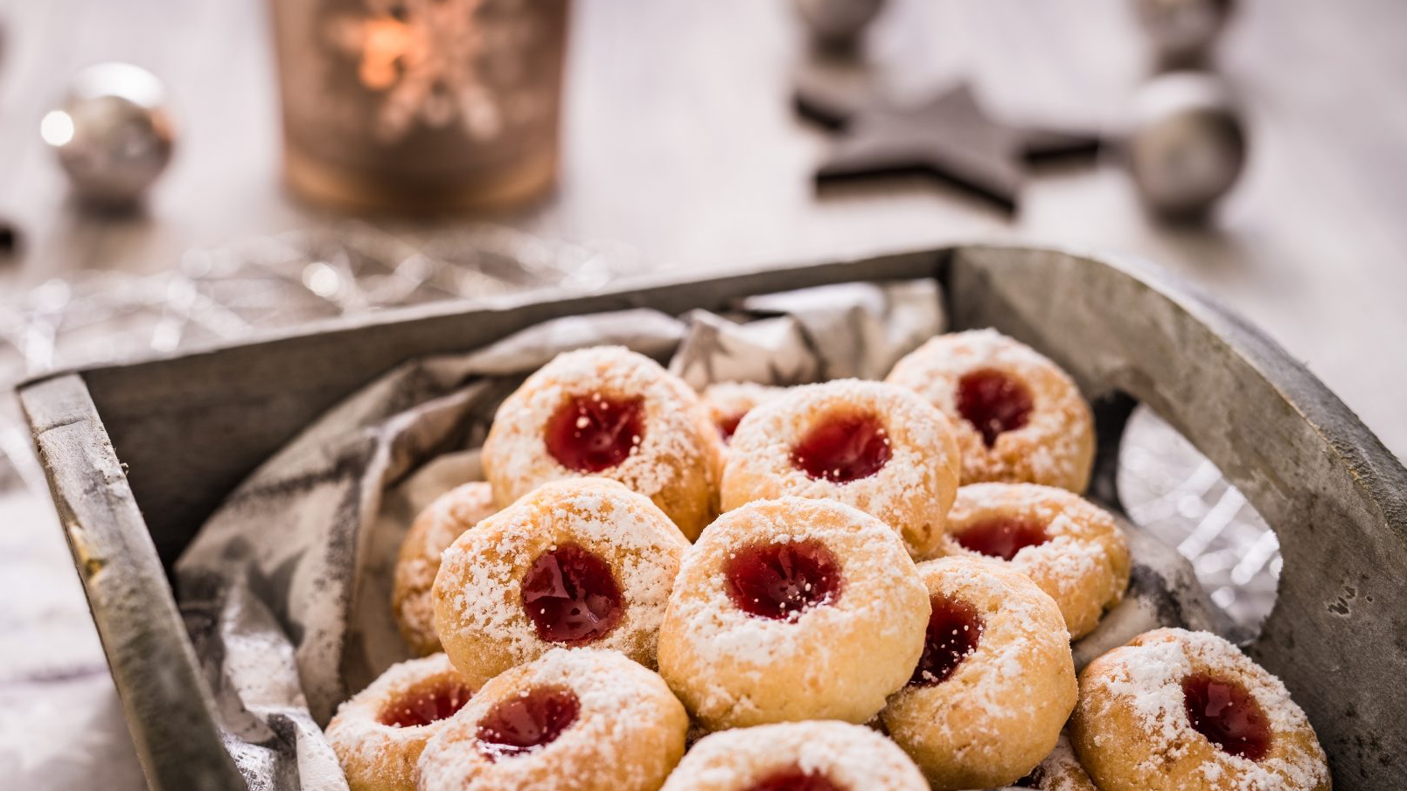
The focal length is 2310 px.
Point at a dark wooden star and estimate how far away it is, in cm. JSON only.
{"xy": [935, 143], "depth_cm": 55.0}
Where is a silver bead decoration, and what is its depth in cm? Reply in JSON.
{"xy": [112, 133], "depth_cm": 51.0}
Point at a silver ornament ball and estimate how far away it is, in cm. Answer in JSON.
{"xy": [1185, 143], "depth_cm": 51.8}
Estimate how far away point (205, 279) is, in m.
0.509
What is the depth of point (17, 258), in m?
0.516
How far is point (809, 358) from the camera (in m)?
0.388
